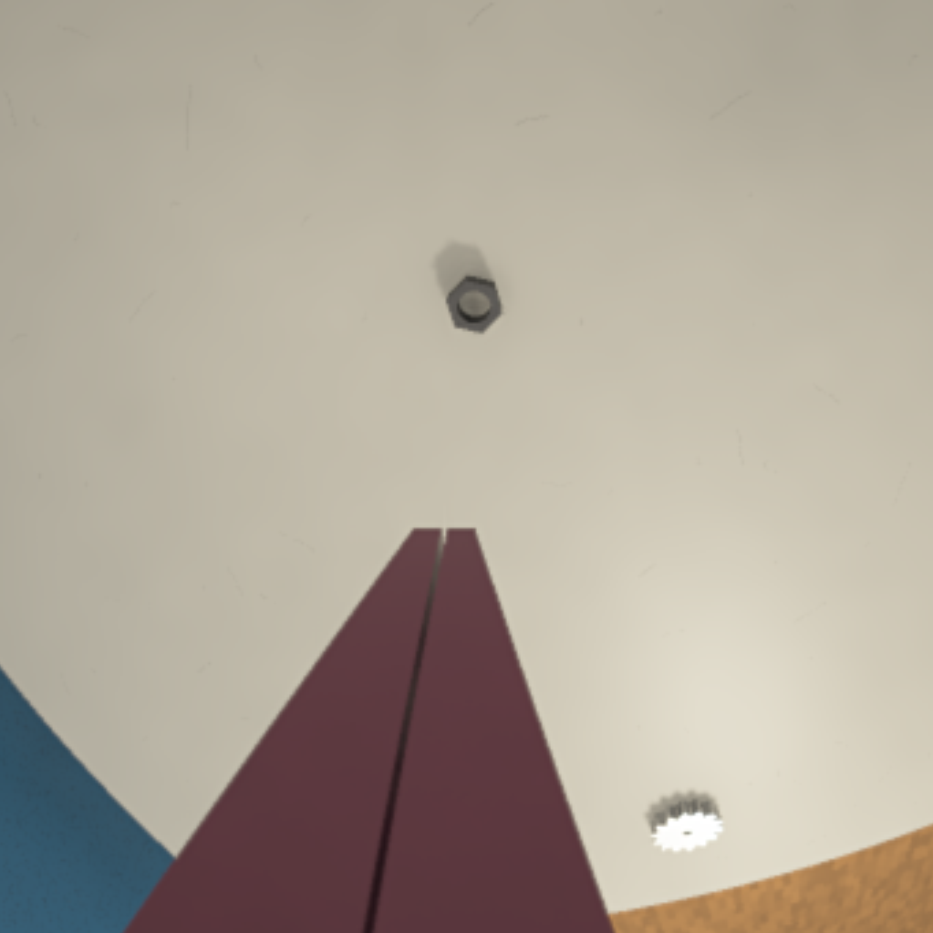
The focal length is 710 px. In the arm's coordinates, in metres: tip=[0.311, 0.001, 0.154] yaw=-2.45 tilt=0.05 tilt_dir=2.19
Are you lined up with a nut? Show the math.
Nut: at (471, 321)
Going straight down, the gripper lands at: (484, 292)
Gap right in the image ≈ -0.005 m
Gap up in the image ≈ -0.013 m
Image right, in the arm's axes = (cos(yaw), sin(yaw)) = (cos(-2.45), sin(-2.45)) = (-0.770, -0.638)
Image up, in the arm's axes = (-sin(yaw), cos(yaw)) = (0.638, -0.770)
Move = gap right * image right + gap up * image up = -0.005 * (-0.770, -0.638) + (-0.013) * (0.638, -0.770) = (-0.004, 0.013) m
Target = tip + move = (0.311, 0.001) + (-0.004, 0.013) = (0.307, 0.014) m
Length of the move = sqrt((-0.004)^2 + 0.013^2) = 0.014 m
Lined up (within 0.02 m)? 0.014 < 0.02, so yes
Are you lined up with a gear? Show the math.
Gear: at (685, 824)
Going straight down, the gripper lands at: (484, 292)
Gap right in the image ≈ 0.131 m
Gap up in the image ≈ -0.348 m
Image right, in the arm's axes = (cos(yaw), sin(yaw)) = (cos(-2.45), sin(-2.45)) = (-0.770, -0.638)
Image up, in the arm's axes = (-sin(yaw), cos(yaw)) = (0.638, -0.770)
Move = gap right * image right + gap up * image up = 0.131 * (-0.770, -0.638) + (-0.348) * (0.638, -0.770) = (-0.323, 0.184) m
Target = tip + move = (0.311, 0.001) + (-0.323, 0.184) = (-0.012, 0.185) m
Length of the move = sqrt((-0.323)^2 + 0.184^2) = 0.372 m
Lined up (within 0.02 m)? 0.372 >= 0.02, so no
